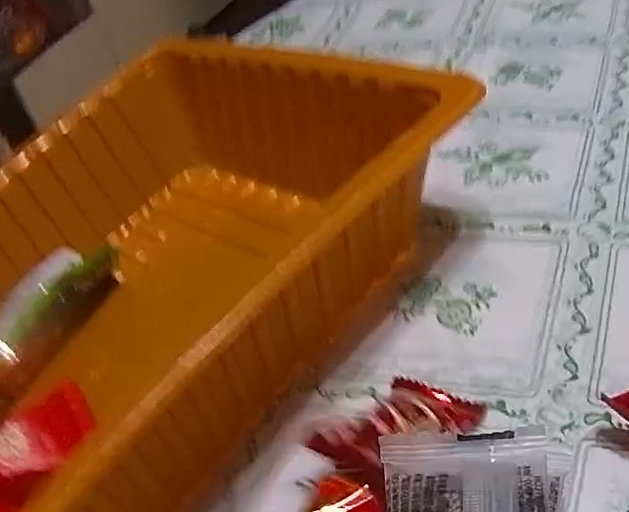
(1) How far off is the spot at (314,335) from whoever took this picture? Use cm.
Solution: 25.0 cm.
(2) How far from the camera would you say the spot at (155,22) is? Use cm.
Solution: 240.0 cm.
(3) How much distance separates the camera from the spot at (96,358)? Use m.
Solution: 0.302 m.
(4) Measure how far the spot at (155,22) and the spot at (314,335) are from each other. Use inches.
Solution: 94.0 in.
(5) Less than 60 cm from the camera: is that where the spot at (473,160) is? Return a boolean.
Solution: True
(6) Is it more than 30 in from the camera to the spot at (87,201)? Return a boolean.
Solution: False
